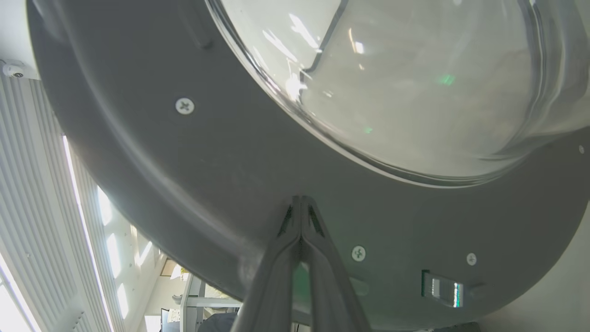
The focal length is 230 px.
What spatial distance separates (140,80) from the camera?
0.09 m

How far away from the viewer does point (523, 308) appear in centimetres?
38.9

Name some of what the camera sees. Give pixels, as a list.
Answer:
- latch (442, 288)
